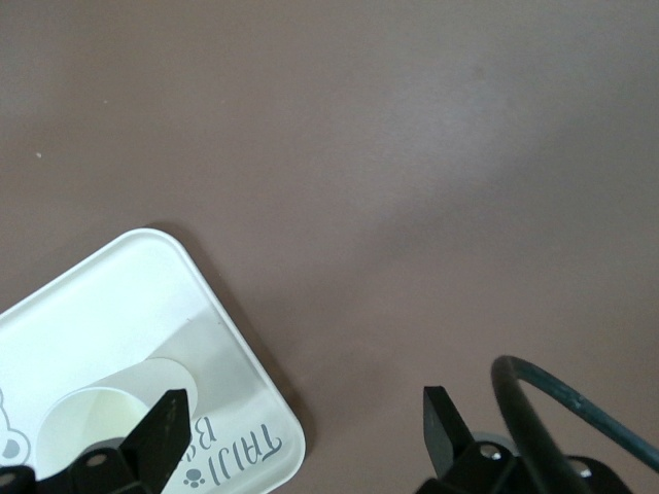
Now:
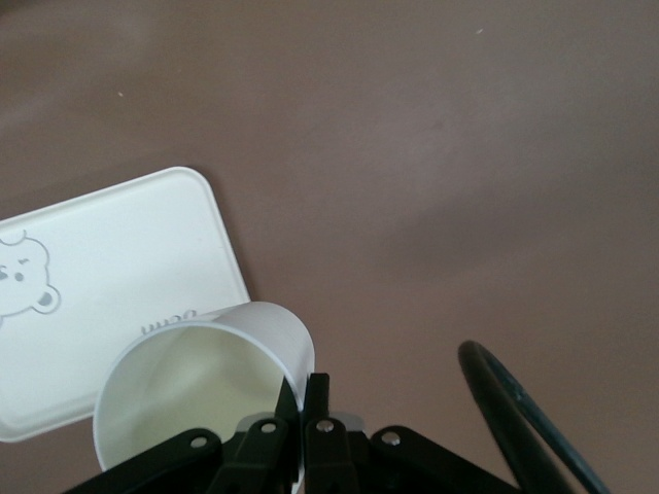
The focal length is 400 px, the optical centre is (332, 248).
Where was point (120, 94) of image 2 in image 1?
[38, 154]
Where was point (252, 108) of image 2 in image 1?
[212, 123]
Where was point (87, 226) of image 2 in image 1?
[39, 340]
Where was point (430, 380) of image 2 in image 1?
[561, 436]
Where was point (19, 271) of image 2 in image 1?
out of view
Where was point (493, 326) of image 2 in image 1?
[635, 337]
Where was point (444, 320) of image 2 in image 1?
[558, 346]
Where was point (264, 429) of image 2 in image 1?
on the gripper
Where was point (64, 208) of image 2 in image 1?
[4, 323]
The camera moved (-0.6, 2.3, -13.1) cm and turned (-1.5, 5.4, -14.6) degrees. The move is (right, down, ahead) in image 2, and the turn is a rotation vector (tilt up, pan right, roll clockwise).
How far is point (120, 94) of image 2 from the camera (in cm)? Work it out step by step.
In image 1: (38, 154)
Lens distortion: small
Without the rotation = (38, 154) rotated by (1.5, -5.4, 14.6) degrees = (11, 53)
Parallax in x = 11 − 120 = -109 px
Pixels from centre = 11 − 332 = -321 px
Depth = (focal length × move right − pixels from centre × move ahead) / parallax = (400 × (-0.6) − (-321) × (-13.1)) / (-109) = (-240 − 4205.1) / (-109) = -4445.1 / (-109) = 40.8 cm
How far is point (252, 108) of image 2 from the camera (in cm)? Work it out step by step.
In image 1: (212, 123)
Lens distortion: small
Without the rotation = (212, 123) rotated by (1.5, -5.4, 14.6) degrees = (207, 75)
Parallax in x = 207 − 252 = -45 px
Pixels from centre = 207 − 332 = -125 px
Depth = (focal length × move right − pixels from centre × move ahead) / parallax = (400 × (-0.6) − (-125) × (-13.1)) / (-45) = (-240 − 1637.5) / (-45) = -1877.5 / (-45) = 41.7 cm
